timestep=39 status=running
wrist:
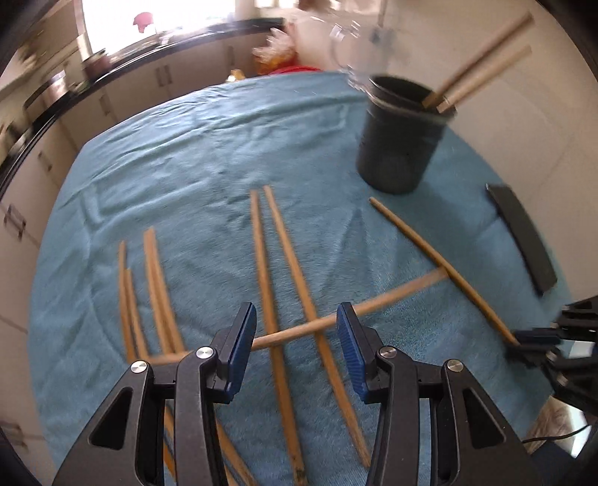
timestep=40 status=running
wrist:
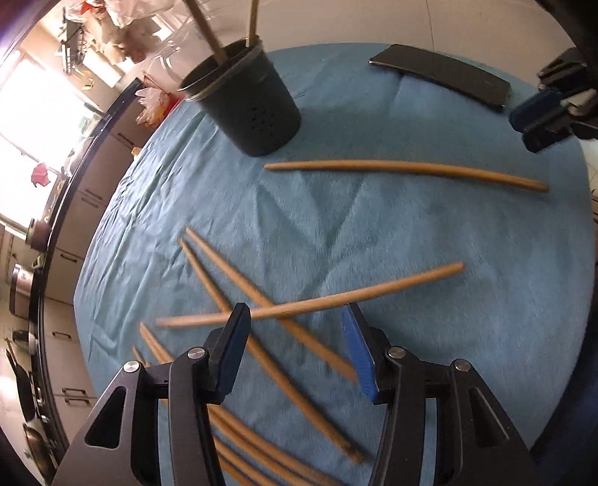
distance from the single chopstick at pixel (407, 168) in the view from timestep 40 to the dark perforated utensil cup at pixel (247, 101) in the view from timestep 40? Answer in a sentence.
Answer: I get 5.2 inches.
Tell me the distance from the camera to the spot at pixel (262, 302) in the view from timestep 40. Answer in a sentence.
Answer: The spot at pixel (262, 302) in the view from timestep 40 sits about 6.0 inches away.
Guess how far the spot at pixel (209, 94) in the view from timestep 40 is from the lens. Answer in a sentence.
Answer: The camera is 5.4 inches from the spot at pixel (209, 94) in the view from timestep 40.
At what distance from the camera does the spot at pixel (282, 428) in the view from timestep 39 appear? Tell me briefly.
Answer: 4.4 inches.
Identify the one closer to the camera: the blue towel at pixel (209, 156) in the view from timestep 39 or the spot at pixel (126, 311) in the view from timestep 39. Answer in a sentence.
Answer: It's the spot at pixel (126, 311) in the view from timestep 39.
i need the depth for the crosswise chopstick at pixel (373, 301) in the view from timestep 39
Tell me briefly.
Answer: Around 6.2 inches.
